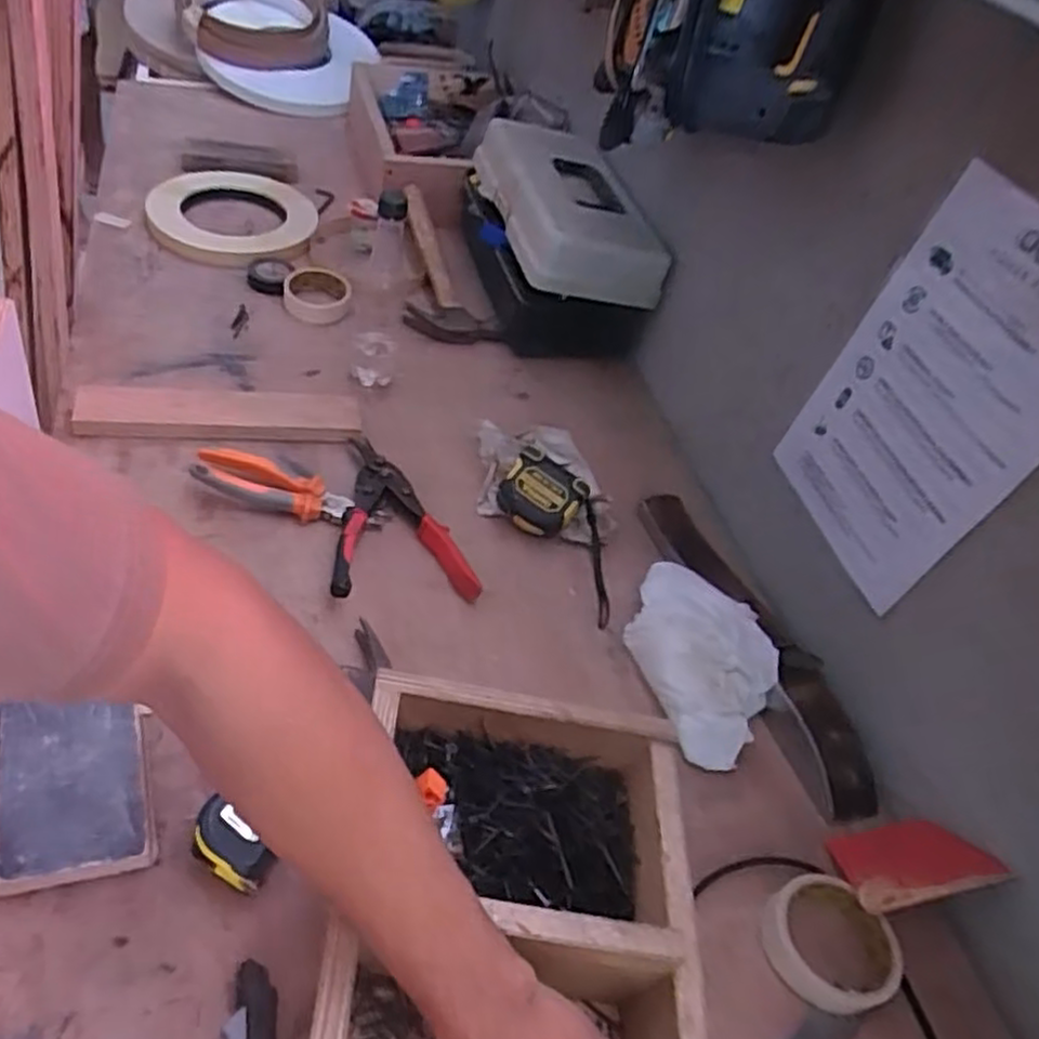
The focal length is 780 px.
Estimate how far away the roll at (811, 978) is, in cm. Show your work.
Opposite edges: (762, 944), (900, 945)
True size across the view ≈ 10.0 cm
Size in pixels = √((900 − 762)² + (945 − 944)²) = 138 px
Depth = focal length × true size / size in pixels = 780 × 10.0 / 138 = 56.5 cm
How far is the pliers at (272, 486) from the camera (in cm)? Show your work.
Opposite edges: (196, 459), (348, 514)
True size across the view ≈ 16.4 cm
Size in pixels = √((348 − 196)² + (514 − 459)²) = 162 px
Depth = focal length × true size / size in pixels = 780 × 16.4 / 162 = 79.0 cm
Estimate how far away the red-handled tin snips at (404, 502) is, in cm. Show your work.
Opposite edges: (350, 440), (349, 594)
True size across the view ≈ 15.4 cm
Size in pixels = √((350 − 349)² + (594 − 440)²) = 154 px
Depth = focal length × true size / size in pixels = 780 × 15.4 / 154 = 78.0 cm
